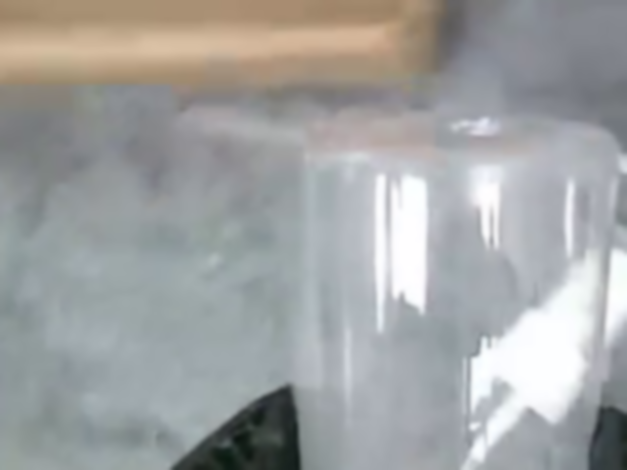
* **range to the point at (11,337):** 240 mm
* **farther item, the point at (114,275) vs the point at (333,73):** The point at (114,275)
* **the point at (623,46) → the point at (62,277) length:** 144 mm
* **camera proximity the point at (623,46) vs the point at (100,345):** The point at (623,46)
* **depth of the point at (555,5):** 207 mm
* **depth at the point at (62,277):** 237 mm
